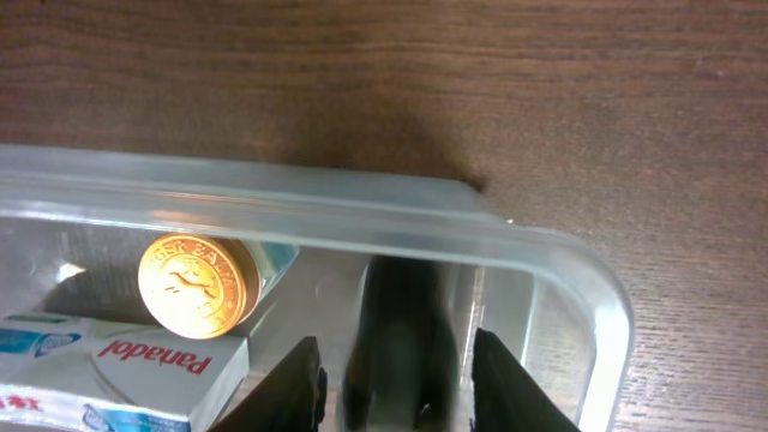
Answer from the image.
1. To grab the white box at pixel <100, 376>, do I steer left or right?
Left
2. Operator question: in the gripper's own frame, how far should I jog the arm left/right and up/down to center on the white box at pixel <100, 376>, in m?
0.118 m to the left / 0.058 m down
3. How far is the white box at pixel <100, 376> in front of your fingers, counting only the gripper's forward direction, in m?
0.046 m
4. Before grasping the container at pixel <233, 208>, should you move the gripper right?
Nope
